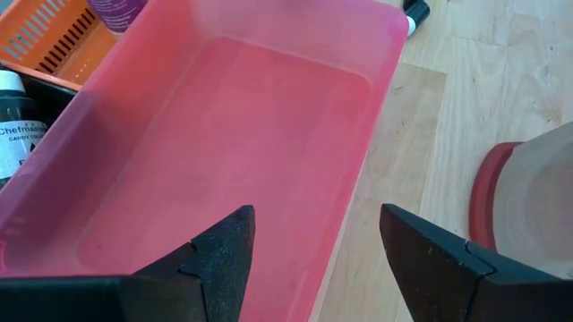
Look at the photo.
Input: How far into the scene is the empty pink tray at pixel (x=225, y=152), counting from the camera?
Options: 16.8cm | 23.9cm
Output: 23.9cm
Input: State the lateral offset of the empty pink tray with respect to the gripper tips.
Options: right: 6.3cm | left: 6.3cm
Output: left: 6.3cm
